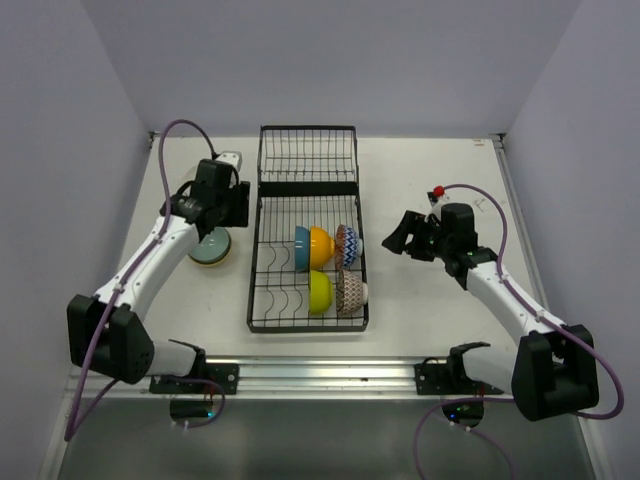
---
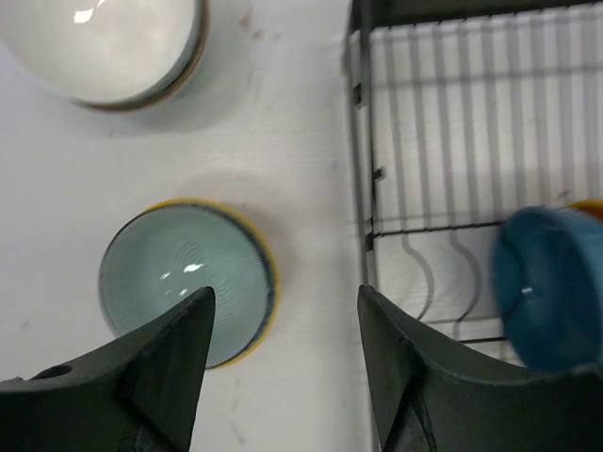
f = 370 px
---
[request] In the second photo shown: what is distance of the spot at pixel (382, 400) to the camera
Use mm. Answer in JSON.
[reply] {"result_mm": 105}
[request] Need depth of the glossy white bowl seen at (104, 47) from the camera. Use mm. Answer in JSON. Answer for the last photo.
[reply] {"result_mm": 286}
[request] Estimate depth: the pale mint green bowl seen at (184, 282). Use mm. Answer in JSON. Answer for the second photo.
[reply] {"result_mm": 300}
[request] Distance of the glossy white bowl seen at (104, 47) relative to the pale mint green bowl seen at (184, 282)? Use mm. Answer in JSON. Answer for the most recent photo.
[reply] {"result_mm": 197}
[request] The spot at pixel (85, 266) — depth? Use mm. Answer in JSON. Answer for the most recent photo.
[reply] {"result_mm": 309}
